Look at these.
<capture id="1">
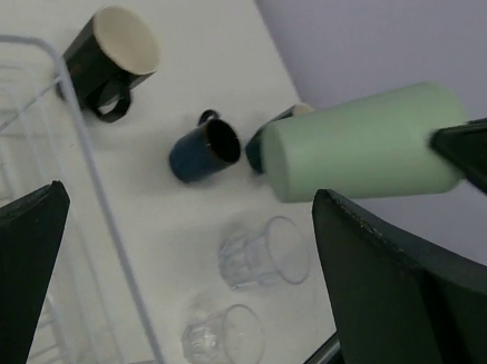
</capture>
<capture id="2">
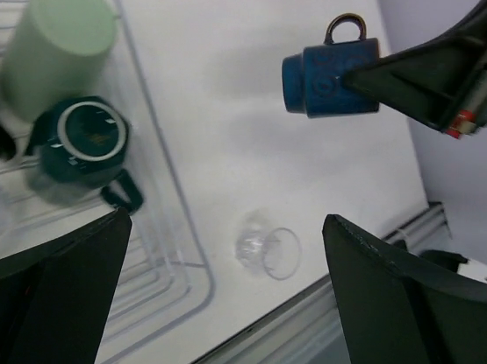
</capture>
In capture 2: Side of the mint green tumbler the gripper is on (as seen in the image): right
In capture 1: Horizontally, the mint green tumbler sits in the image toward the right.
